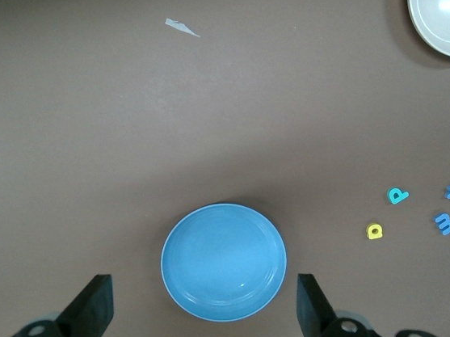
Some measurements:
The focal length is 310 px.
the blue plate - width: 7.7 inches
